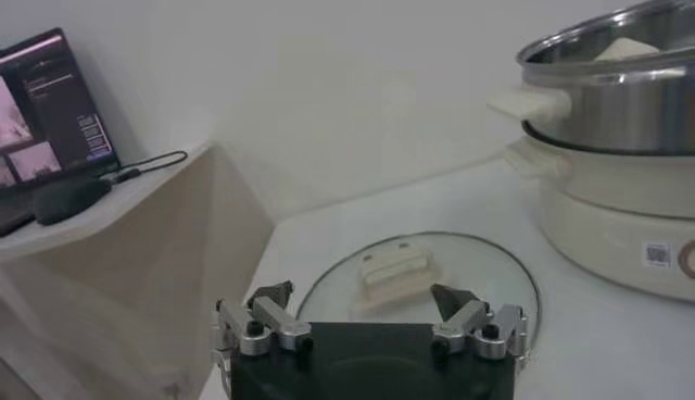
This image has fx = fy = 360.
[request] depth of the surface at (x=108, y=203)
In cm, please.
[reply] 45.2 centimeters
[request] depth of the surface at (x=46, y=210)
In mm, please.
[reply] 429 millimeters
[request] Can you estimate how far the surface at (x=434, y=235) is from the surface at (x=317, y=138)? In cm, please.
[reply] 30.0 centimeters
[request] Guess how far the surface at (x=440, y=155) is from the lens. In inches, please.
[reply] 27.1 inches
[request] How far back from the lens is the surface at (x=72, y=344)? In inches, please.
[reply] 36.5 inches
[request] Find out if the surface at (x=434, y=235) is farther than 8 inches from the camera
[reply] yes
